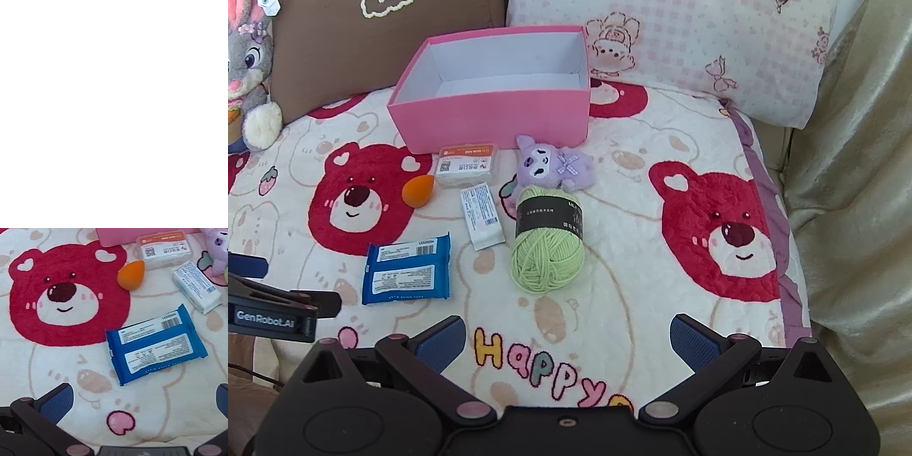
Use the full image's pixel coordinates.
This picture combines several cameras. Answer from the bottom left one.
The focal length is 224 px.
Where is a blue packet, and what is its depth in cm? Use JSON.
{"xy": [155, 343], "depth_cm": 30.5}
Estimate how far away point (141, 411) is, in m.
0.28
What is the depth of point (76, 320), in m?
0.34
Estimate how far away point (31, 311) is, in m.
0.36
